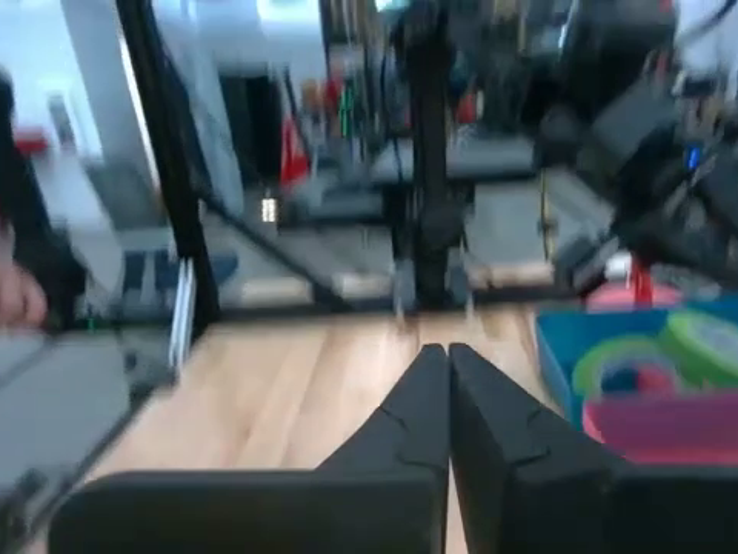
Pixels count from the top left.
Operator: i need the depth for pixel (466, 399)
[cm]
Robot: Roughly 8 centimetres
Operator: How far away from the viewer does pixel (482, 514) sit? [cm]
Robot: Roughly 7 centimetres
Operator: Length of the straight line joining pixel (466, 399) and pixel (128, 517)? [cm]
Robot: Roughly 6 centimetres
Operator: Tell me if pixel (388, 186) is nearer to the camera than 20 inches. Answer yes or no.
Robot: No
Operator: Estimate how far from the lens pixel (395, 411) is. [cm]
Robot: Roughly 7 centimetres
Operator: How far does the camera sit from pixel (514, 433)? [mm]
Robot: Roughly 66 millimetres
